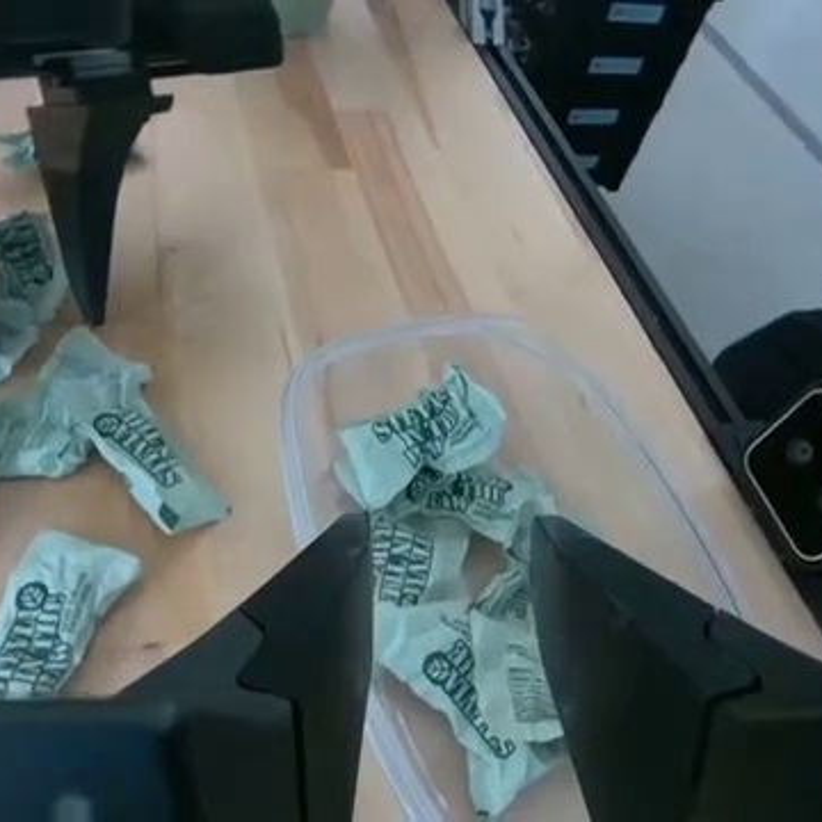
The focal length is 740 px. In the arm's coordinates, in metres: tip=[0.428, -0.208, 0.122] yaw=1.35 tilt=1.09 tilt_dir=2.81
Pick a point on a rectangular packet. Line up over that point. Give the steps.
Rectangular packet: pixel (74, 574)
Spot straight below the gripper: (347, 765)
Error right in the picture ~ -0.076 m
Error up in the picture ~ 0.041 m
Picture right, in the arm's axes = (cos(yaw), sin(yaw)) = (cos(1.35), sin(1.35)) = (0.219, 0.976)
Picture up, in the arm's axes = (-sin(yaw), cos(yaw)) = (-0.976, 0.219)
Move = error right * picture right + error up * picture up = -0.076 * (0.219, 0.976) + 0.041 * (-0.976, 0.219) = (-0.057, -0.065) m
New position = tip + move = (0.428, -0.208) + (-0.057, -0.065) = (0.371, -0.273) m
Distance to move = sqrt((-0.057)**2 + (-0.065)**2) = 0.086 m
Lined up before the move (within 0.02 m)? 0.086 >= 0.02, so no
